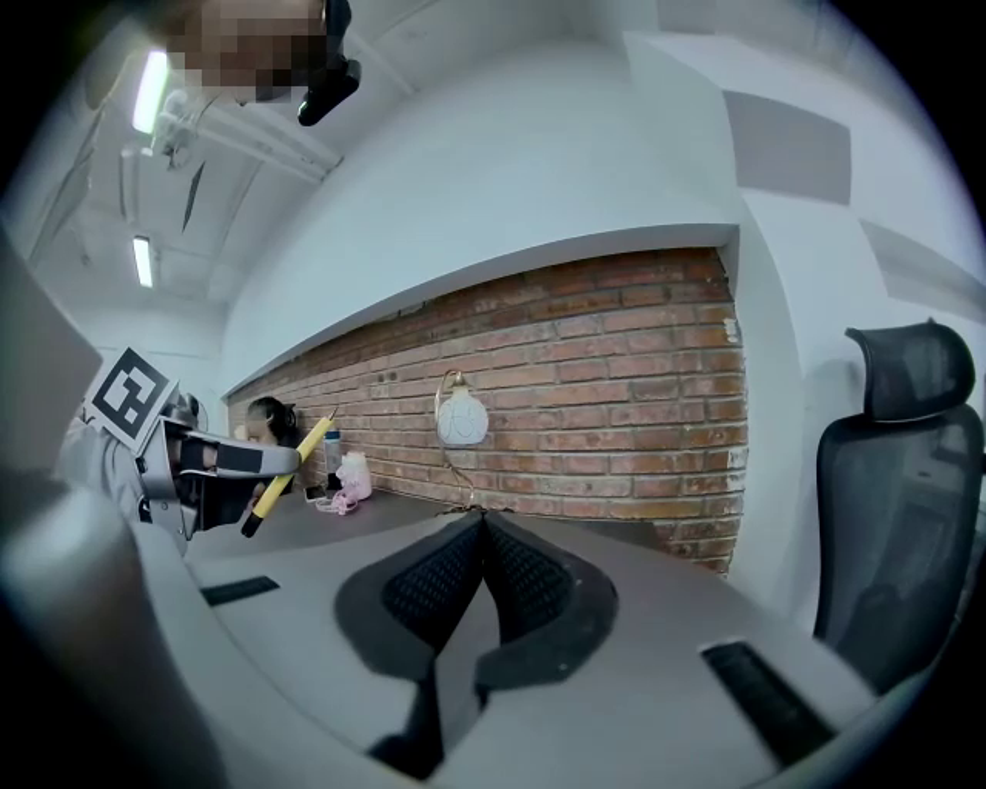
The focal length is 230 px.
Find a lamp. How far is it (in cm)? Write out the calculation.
Location: (459, 418)
Endpoints: (439, 439), (482, 439)
Size in the image = 482 − 439 = 43 px
Actual size ≈ 10.4 cm
Depth = focal length × actual size / size in the image = 230 × 10.4 / 43 = 55.6 cm
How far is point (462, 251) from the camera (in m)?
0.55
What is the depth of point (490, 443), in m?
0.66
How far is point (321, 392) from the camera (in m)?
1.06
